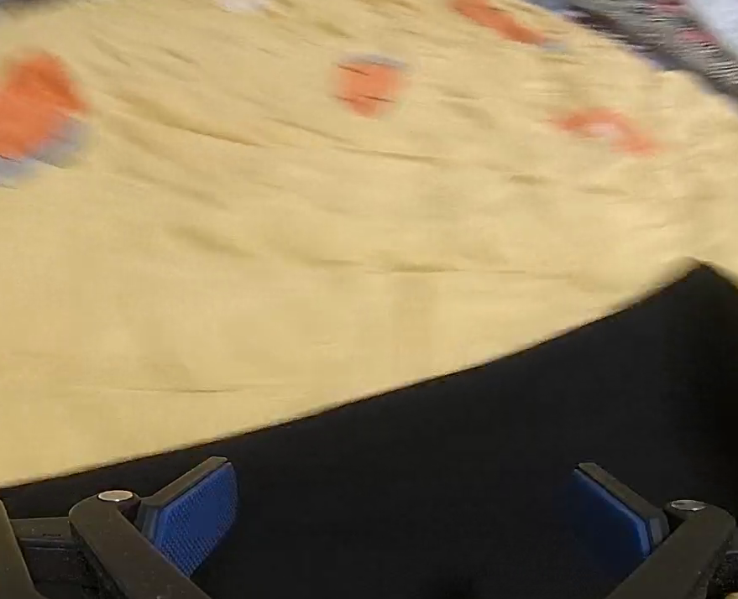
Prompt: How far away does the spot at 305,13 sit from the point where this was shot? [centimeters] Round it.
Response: The camera is 58 cm from the spot at 305,13.

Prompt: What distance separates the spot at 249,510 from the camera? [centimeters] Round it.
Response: About 21 cm.

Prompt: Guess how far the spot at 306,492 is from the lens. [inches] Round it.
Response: Its depth is about 8 in.

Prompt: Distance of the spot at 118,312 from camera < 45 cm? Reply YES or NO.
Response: YES.

